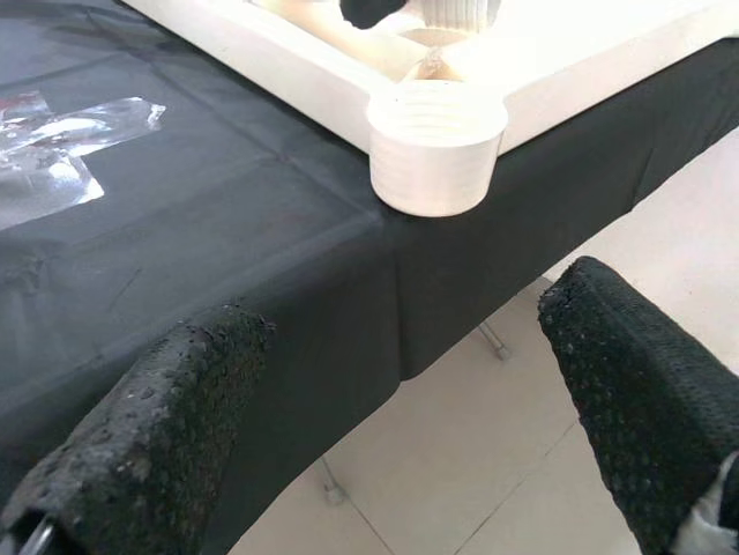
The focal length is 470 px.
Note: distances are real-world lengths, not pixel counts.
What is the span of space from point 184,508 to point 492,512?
2.776ft

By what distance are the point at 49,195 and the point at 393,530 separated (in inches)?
29.32

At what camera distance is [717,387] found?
0.061 metres

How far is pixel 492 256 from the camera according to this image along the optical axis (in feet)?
0.845

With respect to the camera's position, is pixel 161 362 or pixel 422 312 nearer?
pixel 161 362

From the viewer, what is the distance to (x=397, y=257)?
209 millimetres

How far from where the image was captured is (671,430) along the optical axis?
0.205ft

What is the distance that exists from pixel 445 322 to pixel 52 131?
0.788 ft

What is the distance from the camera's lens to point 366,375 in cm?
23.4

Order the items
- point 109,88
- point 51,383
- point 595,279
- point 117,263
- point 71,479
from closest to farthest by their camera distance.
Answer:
point 71,479 < point 595,279 < point 51,383 < point 117,263 < point 109,88

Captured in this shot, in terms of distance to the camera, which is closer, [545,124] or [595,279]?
[595,279]

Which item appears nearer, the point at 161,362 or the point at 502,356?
the point at 161,362

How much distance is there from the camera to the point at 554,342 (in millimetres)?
94

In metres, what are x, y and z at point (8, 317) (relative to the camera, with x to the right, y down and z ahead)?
(-0.132, 0.016, 0.166)

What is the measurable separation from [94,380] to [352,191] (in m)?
0.128

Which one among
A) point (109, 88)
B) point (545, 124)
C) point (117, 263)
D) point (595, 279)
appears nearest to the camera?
point (595, 279)

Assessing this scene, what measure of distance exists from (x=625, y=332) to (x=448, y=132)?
0.134 m

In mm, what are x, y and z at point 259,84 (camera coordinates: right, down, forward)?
(-74, -121, 298)

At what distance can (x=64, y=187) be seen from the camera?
0.727ft

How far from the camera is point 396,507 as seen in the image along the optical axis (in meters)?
0.792

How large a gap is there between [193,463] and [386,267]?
5.80 inches

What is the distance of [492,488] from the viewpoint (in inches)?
31.92

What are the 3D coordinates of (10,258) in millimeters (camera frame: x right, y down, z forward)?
(-148, -6, 188)
